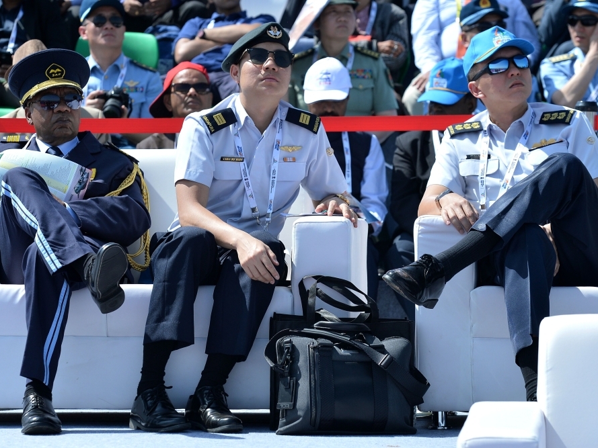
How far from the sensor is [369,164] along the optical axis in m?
9.70

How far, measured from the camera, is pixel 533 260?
578cm

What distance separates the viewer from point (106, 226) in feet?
22.1

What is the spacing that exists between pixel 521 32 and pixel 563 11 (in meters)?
0.34

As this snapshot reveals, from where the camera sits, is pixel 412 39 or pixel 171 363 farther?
pixel 412 39

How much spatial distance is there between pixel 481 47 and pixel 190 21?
643 cm

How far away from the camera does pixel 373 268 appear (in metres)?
9.03

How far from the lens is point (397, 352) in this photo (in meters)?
5.73

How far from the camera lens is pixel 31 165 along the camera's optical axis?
22.7 feet

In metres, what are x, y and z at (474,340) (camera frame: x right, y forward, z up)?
(0.62, 6.18, -0.42)

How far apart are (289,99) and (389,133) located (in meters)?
0.78

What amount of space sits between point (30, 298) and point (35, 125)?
66.0 inches

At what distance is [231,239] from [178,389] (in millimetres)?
582

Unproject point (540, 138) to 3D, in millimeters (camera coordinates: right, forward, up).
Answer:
(1012, 7298, 361)

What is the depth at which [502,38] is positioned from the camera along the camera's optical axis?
7.23m

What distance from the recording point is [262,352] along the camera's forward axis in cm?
625

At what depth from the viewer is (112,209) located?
6.82 m

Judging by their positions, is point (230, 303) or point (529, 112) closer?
point (230, 303)

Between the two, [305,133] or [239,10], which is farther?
[239,10]

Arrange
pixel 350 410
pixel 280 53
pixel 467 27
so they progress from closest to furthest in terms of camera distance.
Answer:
pixel 350 410 < pixel 280 53 < pixel 467 27

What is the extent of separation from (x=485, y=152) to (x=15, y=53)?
5.91 meters

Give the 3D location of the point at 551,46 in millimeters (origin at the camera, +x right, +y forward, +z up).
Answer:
(1920, 13259, 1357)

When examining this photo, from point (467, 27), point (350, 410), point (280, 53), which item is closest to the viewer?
point (350, 410)
